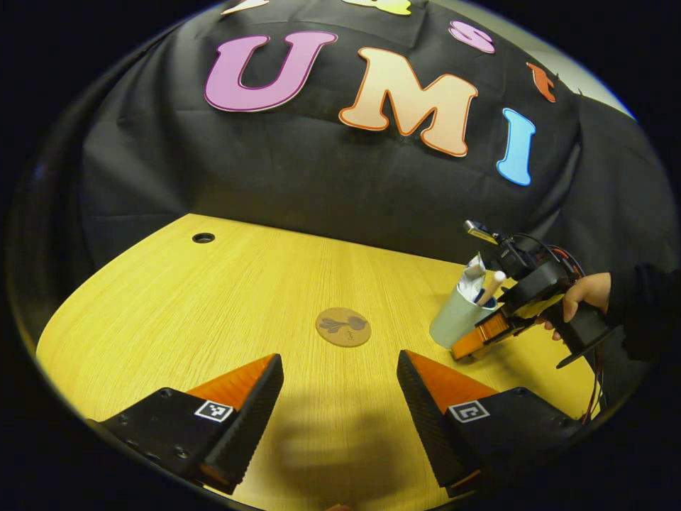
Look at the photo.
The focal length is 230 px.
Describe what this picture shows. A fisheye view over a wooden table shows a pale cup holding a few items, a round brown disc, a hand holding a second gripper, and colorful letters on a black cloth backdrop.
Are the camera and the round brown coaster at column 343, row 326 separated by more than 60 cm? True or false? False
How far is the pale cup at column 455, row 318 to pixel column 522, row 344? About 27.3 cm
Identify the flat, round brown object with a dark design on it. It looks like a round coaster.
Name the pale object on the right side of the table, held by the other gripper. A cup with items inside
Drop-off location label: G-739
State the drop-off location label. The drop-off location label is G-739.
